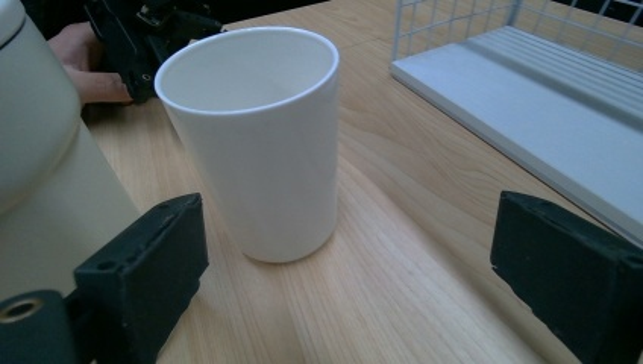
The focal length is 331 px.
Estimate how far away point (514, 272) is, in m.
0.083
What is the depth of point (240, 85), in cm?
17.1
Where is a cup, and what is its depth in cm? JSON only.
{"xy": [258, 144], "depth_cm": 12.3}
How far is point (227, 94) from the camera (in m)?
0.169
